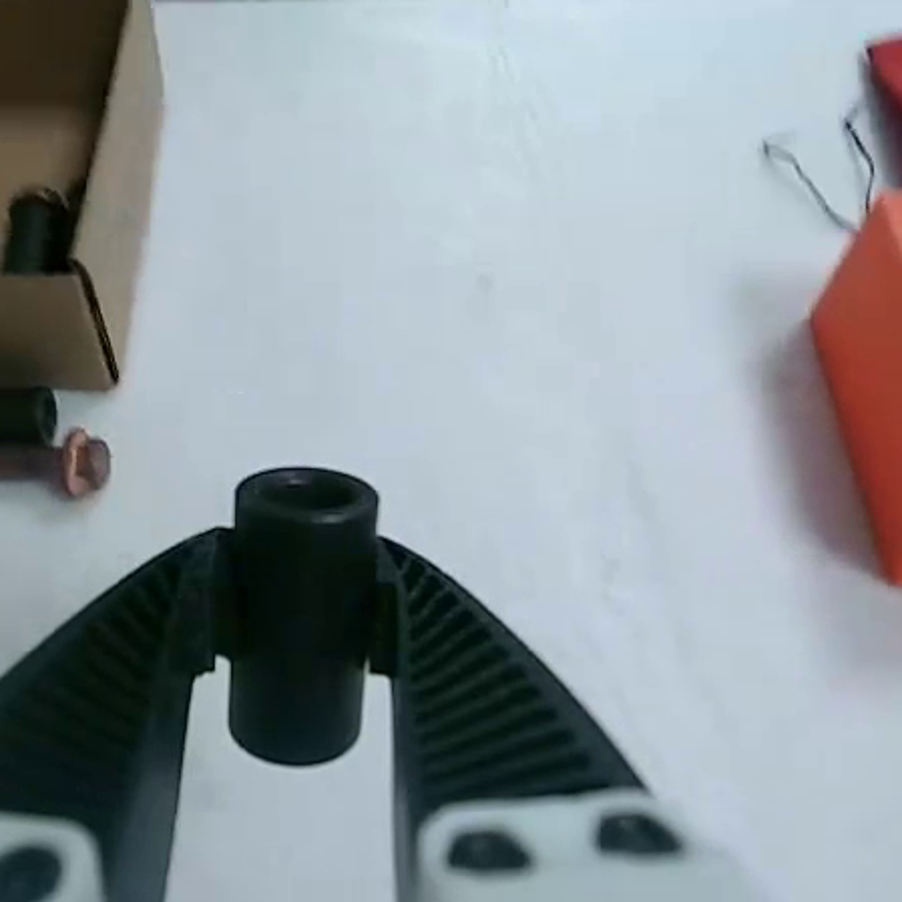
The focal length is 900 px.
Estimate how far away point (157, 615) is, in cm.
11.4
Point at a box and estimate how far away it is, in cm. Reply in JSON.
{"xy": [121, 167], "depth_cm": 29.6}
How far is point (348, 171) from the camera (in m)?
0.354
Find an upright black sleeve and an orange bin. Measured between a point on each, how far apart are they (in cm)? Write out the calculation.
Upright black sleeve: pixel (302, 629), depth ≈ 12.8 cm
Orange bin: pixel (894, 406), depth ≈ 25.3 cm
Difference across the image ≈ 16.5 cm
Depth difference = 25.3 − 12.8 = 12.5 cm
Total distance = √(difference across the image² + depth difference²) = √(16.5² + 12.5²) = 20.7 cm
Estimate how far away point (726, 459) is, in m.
0.273
